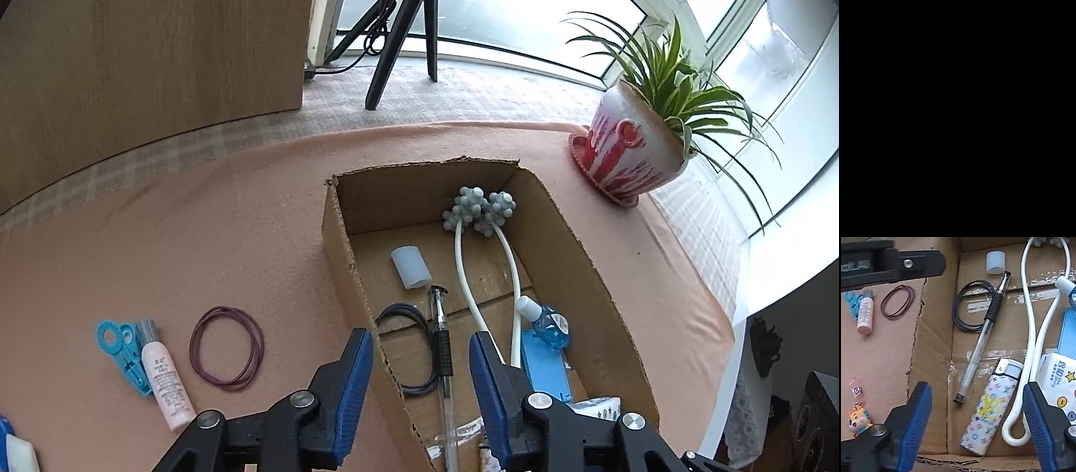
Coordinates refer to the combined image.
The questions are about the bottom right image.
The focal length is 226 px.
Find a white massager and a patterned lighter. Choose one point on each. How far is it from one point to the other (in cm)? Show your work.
White massager: pixel (1032, 333), depth ~ 19.1 cm
Patterned lighter: pixel (989, 413), depth ~ 16.7 cm
Offset across the image ~ 7.2 cm
Depth offset = 19.1 - 16.7 = 2.4 cm
Distance = sqrt(offset across the image**2 + depth offset**2) = sqrt(7.2**2 + 2.4**2) = 7.6 cm
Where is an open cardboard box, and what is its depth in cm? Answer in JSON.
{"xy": [932, 327], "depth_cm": 19.2}
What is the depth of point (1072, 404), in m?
0.127
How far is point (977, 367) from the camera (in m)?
0.204
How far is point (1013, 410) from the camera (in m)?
0.161
